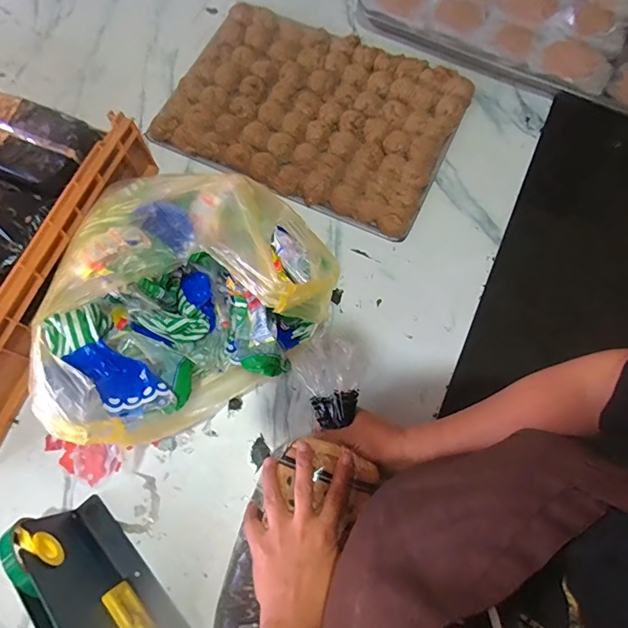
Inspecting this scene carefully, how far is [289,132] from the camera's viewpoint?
69.6 cm

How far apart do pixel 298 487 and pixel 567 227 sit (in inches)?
39.55

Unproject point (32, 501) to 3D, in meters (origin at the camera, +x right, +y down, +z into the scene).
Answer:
(-0.351, 0.234, 0.551)

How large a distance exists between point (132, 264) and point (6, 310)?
0.18 meters

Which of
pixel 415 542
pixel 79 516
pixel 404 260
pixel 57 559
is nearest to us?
pixel 415 542

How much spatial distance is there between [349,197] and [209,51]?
14.25 inches

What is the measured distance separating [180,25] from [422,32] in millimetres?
427

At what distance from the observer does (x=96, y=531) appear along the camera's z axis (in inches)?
20.57

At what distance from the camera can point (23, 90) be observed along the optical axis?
0.74m

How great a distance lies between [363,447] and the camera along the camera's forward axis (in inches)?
18.64

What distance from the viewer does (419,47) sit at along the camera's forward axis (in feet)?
2.39

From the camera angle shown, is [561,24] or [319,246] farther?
[561,24]

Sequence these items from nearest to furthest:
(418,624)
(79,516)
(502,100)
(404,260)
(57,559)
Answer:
(418,624), (57,559), (79,516), (404,260), (502,100)

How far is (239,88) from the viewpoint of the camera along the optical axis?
2.367ft

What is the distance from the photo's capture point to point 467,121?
71.2 centimetres

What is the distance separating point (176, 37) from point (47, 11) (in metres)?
0.26

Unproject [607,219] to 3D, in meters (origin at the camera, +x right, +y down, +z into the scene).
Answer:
(0.728, -0.235, 1.097)

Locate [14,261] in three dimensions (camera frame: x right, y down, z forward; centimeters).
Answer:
(-35.6, -6.2, 52.5)

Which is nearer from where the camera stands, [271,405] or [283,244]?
[283,244]

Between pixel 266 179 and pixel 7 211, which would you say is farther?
pixel 266 179

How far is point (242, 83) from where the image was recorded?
723 millimetres

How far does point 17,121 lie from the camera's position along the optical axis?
0.58 meters

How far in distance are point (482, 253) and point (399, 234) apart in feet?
0.41
